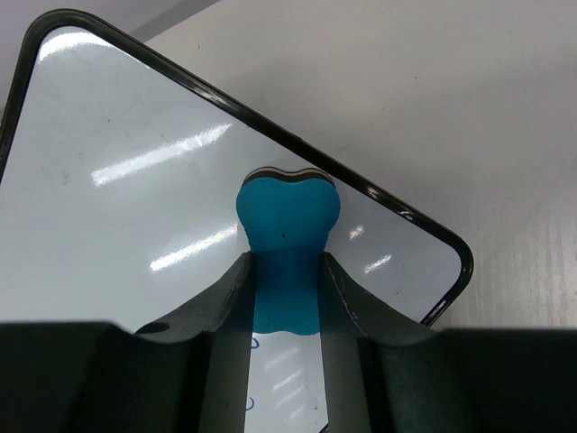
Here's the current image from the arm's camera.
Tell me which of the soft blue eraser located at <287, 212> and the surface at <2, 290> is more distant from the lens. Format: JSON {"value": "surface at <2, 290>"}
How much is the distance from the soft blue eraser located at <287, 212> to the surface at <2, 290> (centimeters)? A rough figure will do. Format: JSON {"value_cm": 15}
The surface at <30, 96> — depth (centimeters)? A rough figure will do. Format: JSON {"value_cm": 14}
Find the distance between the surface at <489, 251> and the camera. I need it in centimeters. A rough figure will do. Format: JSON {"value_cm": 18}
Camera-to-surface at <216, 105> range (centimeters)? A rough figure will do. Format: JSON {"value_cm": 14}
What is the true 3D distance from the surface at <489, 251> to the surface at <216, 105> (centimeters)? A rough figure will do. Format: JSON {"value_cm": 15}
